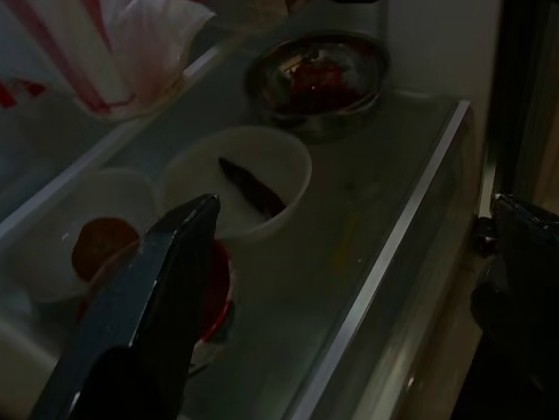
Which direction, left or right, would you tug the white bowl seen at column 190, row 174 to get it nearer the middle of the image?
Right

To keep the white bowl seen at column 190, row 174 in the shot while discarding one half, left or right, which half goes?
Right

